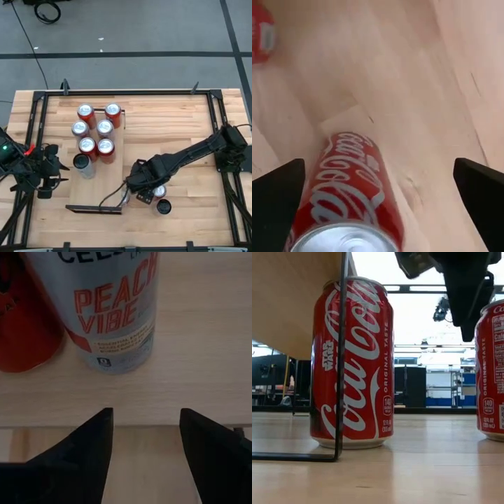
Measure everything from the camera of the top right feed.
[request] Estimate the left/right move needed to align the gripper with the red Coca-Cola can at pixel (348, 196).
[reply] 0.017 m to the left
